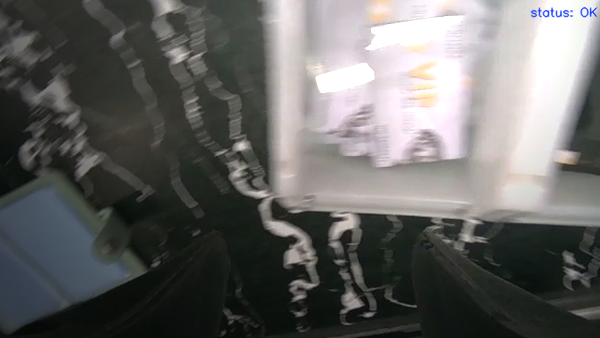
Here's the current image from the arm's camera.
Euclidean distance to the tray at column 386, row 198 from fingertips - 0.13 metres
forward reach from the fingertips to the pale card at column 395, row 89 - 0.13 metres
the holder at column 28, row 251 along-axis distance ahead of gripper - 0.11 metres
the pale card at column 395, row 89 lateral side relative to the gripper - right
